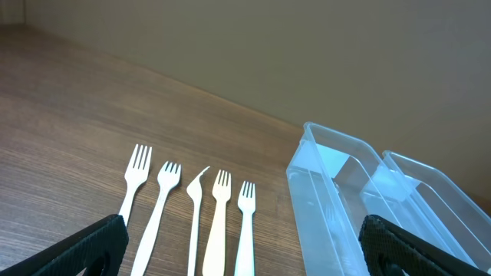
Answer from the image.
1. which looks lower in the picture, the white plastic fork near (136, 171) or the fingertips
the fingertips
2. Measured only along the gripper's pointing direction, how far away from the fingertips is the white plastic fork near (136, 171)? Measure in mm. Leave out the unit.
200
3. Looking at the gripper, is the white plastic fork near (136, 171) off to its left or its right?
left
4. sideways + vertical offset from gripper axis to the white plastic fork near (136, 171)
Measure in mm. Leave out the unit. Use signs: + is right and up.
-142, -108
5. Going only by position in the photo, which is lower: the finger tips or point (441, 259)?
point (441, 259)
